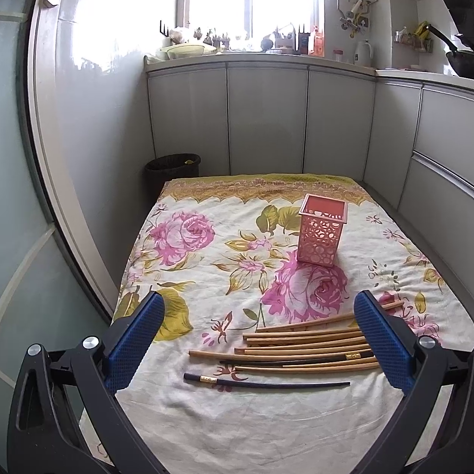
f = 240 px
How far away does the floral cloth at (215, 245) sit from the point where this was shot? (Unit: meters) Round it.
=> 0.45
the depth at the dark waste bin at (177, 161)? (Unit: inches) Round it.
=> 43
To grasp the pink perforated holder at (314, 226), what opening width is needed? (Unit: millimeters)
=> 67
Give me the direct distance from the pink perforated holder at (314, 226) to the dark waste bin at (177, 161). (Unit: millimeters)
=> 934
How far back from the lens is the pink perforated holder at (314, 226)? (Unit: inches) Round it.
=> 14
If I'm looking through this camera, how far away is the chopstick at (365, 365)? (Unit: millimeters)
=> 239
